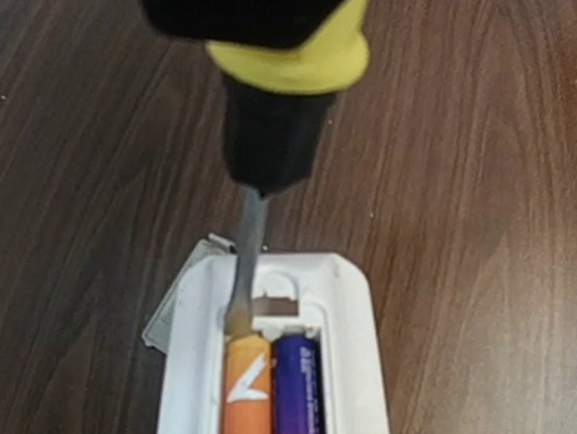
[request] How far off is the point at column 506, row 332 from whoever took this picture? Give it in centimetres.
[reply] 21
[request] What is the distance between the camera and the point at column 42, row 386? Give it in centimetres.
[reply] 22
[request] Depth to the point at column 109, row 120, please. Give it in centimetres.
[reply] 28
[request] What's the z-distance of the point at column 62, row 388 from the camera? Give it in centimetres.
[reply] 22
